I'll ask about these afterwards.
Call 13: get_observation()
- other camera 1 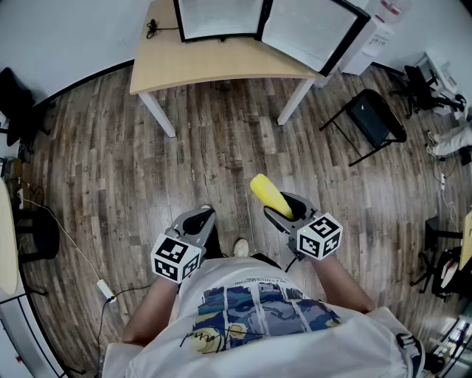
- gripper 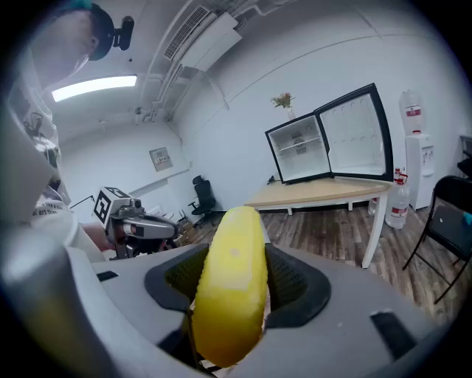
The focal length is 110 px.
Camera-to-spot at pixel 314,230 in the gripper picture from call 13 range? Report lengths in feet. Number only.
3.8
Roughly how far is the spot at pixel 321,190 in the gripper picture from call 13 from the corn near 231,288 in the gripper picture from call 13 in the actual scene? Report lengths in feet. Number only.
2.4
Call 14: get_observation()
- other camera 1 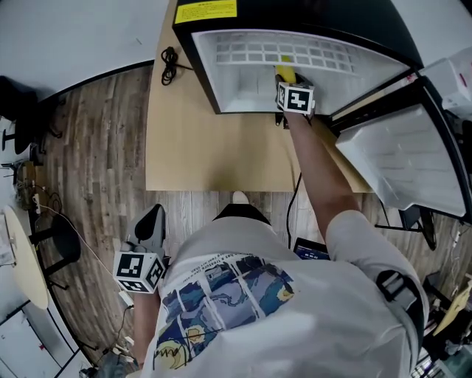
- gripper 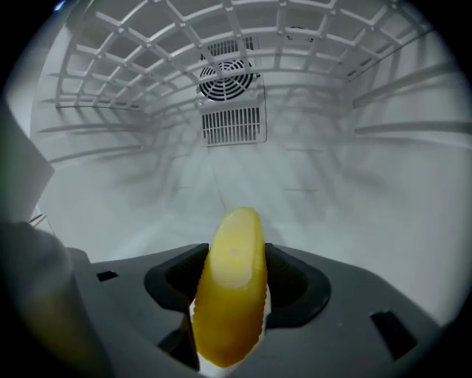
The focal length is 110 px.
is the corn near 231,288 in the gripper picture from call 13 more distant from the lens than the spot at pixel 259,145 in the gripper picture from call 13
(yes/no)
no
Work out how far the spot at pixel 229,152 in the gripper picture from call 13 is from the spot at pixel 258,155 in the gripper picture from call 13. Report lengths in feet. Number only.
1.9
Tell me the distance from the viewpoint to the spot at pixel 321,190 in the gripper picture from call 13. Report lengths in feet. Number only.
1.9
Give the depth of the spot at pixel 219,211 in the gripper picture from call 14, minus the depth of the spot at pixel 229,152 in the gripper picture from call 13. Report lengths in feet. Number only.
-5.9
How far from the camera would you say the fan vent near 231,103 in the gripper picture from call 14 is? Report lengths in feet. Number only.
0.4
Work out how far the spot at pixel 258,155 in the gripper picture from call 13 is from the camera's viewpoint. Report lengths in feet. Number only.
5.6
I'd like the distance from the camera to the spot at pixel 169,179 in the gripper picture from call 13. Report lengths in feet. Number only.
8.0
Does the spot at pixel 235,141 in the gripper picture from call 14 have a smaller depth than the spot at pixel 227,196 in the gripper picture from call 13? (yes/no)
yes
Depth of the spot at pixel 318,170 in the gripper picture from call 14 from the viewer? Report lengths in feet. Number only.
0.5
